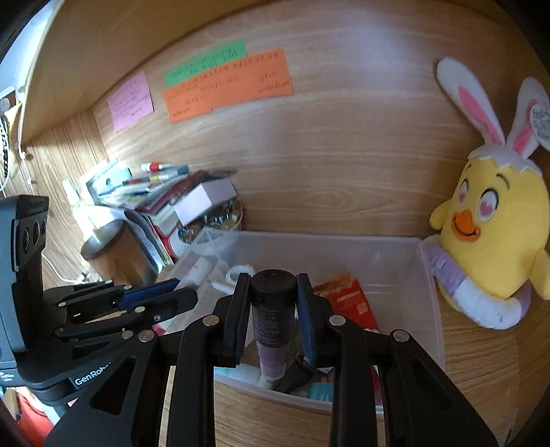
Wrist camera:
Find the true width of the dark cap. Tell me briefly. roughly 2.4 centimeters
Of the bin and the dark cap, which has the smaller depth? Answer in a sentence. The dark cap is closest.
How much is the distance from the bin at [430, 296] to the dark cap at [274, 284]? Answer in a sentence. It's about 13.0 centimeters.
